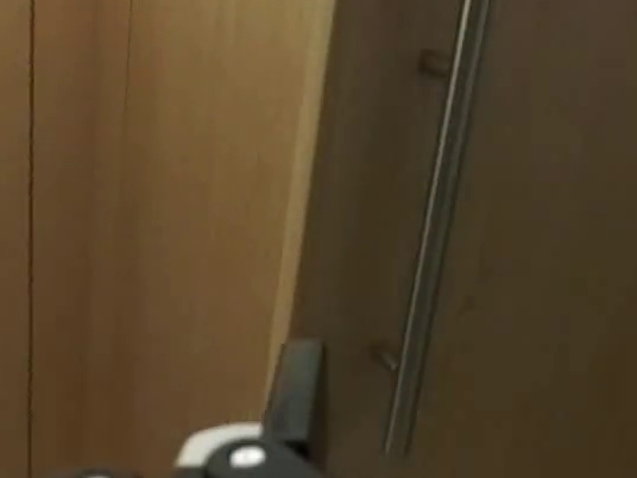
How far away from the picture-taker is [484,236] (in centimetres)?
37.5

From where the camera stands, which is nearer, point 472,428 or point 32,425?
point 472,428

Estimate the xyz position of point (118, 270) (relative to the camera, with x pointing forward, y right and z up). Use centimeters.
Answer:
(102.3, -22.6, -3.7)

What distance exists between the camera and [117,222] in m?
1.007

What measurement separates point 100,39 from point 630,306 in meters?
0.708

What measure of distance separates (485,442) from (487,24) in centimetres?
21.0

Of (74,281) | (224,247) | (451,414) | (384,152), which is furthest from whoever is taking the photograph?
(74,281)

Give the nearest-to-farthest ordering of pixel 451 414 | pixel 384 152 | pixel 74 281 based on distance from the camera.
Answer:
pixel 384 152
pixel 451 414
pixel 74 281

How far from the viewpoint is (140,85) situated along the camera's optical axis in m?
0.936

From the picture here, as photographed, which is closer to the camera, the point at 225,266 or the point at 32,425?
the point at 225,266

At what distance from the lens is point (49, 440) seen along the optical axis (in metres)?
1.113

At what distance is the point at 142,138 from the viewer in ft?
3.118

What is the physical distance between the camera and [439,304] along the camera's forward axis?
1.245ft

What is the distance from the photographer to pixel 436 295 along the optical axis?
342mm

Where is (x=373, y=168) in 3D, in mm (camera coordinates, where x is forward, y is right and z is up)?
(341, 22, 27)

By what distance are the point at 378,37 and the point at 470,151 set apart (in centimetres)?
6.4

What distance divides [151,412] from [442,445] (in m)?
0.671

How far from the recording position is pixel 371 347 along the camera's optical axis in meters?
0.374

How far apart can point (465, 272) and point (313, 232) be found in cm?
7.8

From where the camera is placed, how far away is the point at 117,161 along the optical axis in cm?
98.7

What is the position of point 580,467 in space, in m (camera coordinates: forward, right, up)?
(0.467, 0.145, -0.127)

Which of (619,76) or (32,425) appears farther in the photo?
(32,425)

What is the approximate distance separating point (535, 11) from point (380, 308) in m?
0.136
